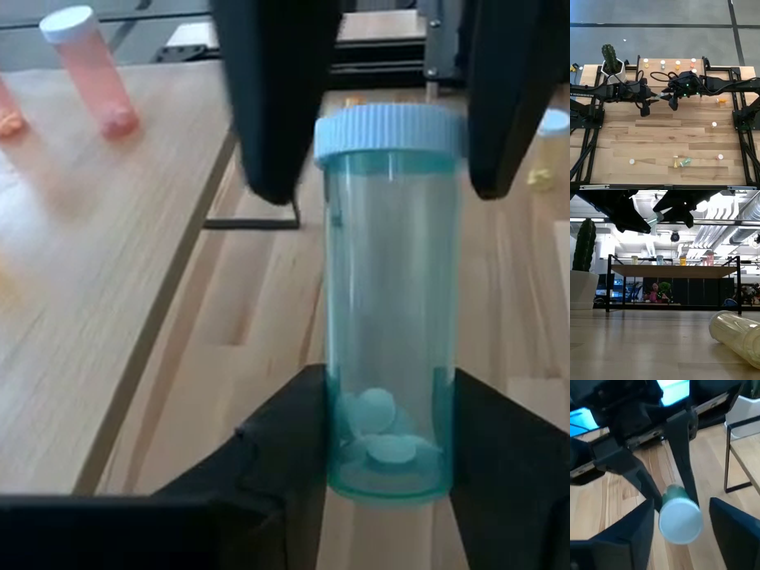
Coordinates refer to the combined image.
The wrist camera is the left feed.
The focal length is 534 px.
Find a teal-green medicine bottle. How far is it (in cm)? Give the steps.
Position in the image: (387, 313)
Endpoints: (389, 104), (389, 499)
Size in the image = 499 - 104 = 395 px
True size ~ 6.5 cm
Depth = focal length * true size / size in the image = 534 * 6.5 / 395 = 8.8 cm
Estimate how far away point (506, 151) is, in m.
0.09
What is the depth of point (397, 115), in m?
0.09
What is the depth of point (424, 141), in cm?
8.6
